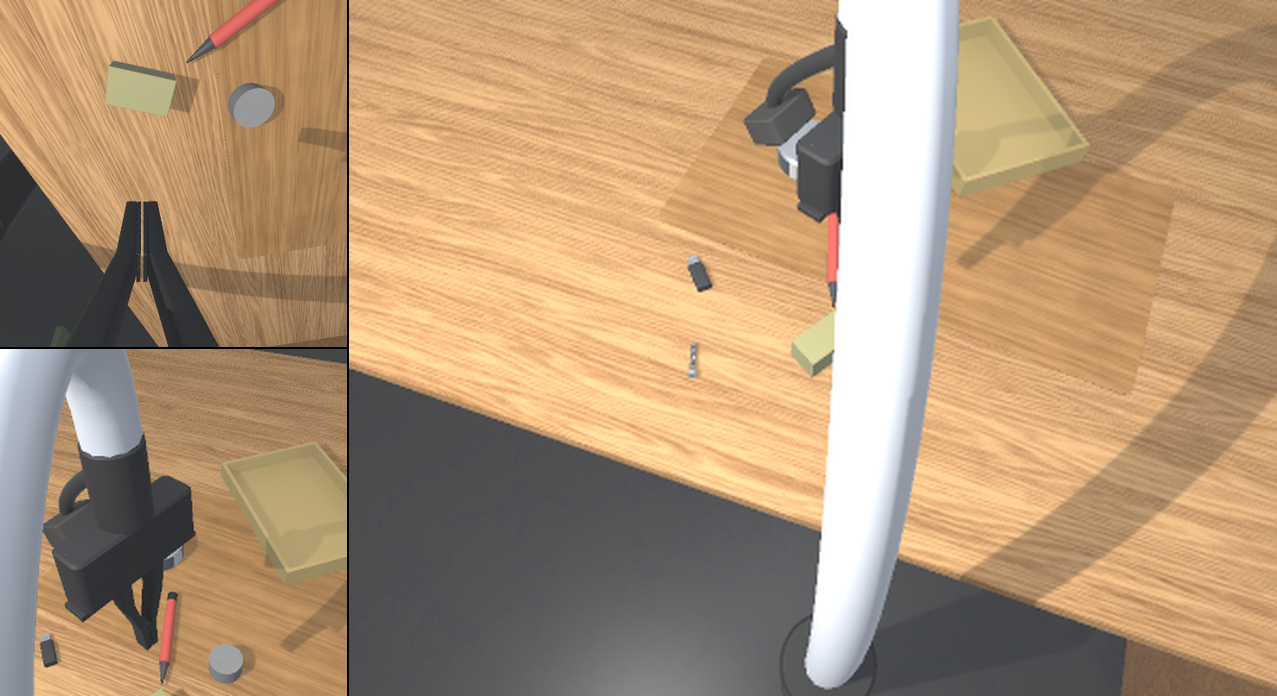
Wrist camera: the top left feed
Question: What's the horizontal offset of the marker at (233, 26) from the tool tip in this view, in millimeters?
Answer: Looks like 90 millimeters to the right.

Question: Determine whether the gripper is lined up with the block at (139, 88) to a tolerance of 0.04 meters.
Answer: Yes

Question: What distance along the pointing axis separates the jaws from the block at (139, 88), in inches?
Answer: 6.6 inches in the pointing direction.

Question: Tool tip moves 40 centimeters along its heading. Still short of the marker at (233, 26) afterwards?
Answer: No

